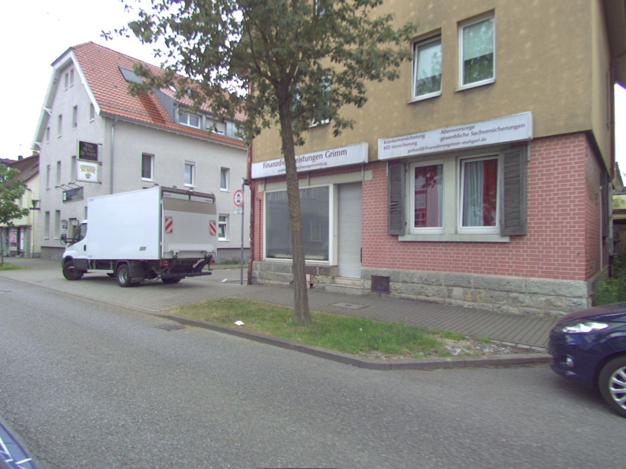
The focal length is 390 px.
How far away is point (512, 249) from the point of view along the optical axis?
313 inches

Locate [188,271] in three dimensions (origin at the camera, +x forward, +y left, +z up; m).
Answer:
(12.75, 4.10, -1.18)

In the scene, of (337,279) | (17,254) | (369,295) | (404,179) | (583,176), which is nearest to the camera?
(583,176)

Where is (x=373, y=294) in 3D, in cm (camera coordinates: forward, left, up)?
(992, -154, -148)

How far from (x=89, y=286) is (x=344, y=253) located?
8.93 meters

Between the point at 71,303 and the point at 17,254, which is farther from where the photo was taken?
the point at 17,254

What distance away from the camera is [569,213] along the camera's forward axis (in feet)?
24.2

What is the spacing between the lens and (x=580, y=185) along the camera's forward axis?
7266 millimetres

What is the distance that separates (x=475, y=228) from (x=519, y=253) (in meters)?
1.01

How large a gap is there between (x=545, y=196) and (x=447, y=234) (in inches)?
78.3

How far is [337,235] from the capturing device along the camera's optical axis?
11018 millimetres

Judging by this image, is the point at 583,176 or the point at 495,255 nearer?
the point at 583,176

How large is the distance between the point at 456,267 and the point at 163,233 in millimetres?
8021

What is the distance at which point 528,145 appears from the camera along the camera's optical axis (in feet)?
25.5

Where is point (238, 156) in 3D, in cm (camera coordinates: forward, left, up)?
(2772, 530, 544)

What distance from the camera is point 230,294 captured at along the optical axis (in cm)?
1072

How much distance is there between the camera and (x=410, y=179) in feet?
31.0

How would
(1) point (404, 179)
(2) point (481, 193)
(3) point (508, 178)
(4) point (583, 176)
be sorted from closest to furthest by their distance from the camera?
1. (4) point (583, 176)
2. (3) point (508, 178)
3. (2) point (481, 193)
4. (1) point (404, 179)

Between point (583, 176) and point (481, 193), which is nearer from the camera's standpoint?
point (583, 176)

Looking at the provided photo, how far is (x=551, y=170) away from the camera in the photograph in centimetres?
756

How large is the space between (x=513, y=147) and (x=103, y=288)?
1231cm

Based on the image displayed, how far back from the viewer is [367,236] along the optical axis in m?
10.1

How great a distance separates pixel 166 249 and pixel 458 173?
8164 mm
